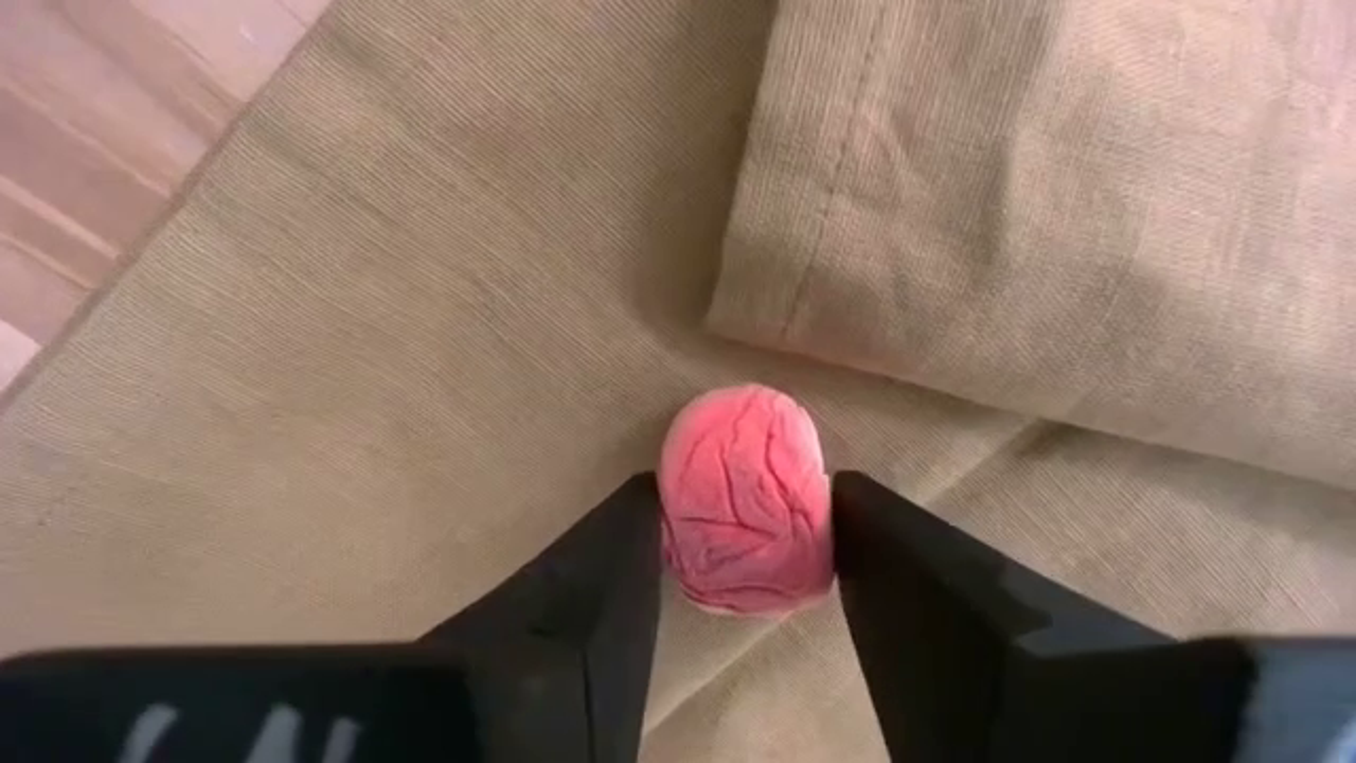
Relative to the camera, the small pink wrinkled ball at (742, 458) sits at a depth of 0.097 metres.
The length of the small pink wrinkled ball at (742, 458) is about 0.033 metres.
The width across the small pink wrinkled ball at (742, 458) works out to 0.023 metres.
